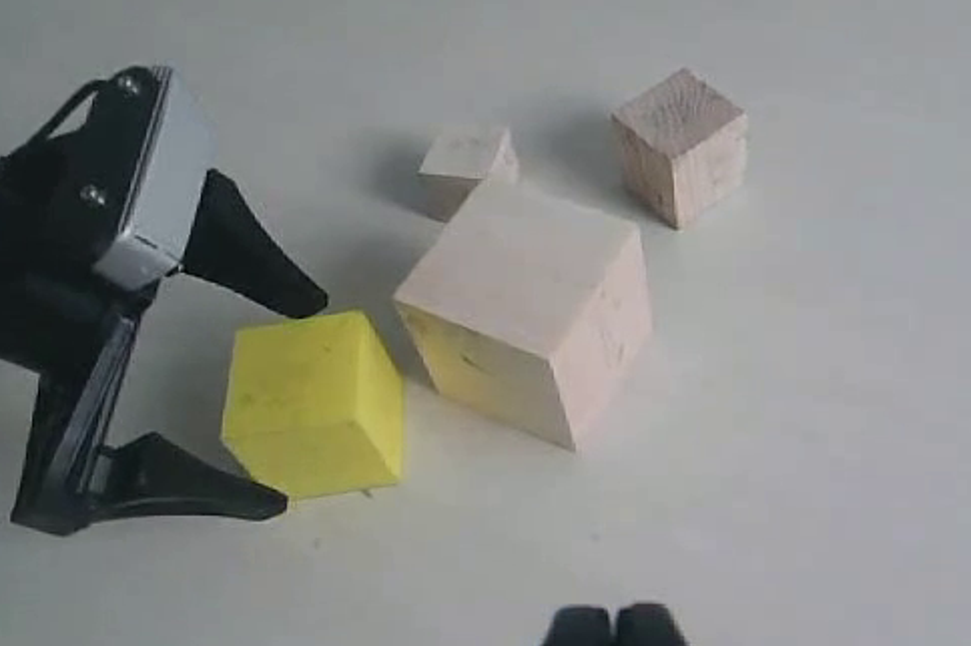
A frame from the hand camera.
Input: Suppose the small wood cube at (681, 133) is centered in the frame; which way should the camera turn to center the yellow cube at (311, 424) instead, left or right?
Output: left
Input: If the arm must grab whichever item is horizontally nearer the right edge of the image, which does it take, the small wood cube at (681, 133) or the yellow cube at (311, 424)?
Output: the small wood cube
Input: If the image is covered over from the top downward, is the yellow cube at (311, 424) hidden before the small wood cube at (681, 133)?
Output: no
